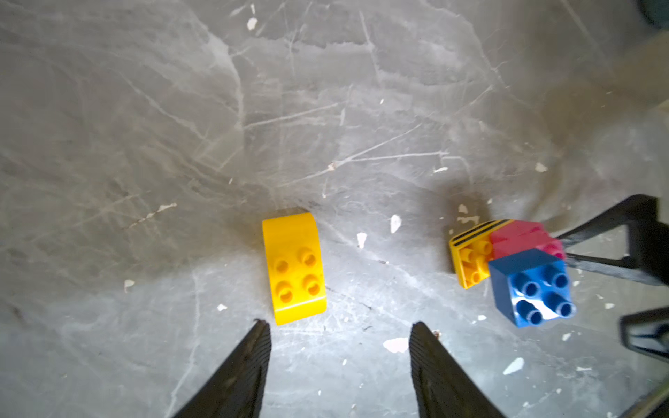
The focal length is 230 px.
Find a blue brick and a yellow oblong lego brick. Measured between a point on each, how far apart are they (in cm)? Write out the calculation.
Blue brick: at (528, 276), depth ≈ 12.9 cm
Yellow oblong lego brick: at (289, 232), depth ≈ 14.0 cm
Gap across the image ≈ 13.6 cm
Depth gap = 14.0 - 12.9 = 1.1 cm
Distance = √(gap across the image² + depth gap²) = √(13.6² + 1.1²) = 13.6 cm
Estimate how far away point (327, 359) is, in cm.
16.7
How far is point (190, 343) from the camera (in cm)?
13.9
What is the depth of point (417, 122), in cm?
18.2
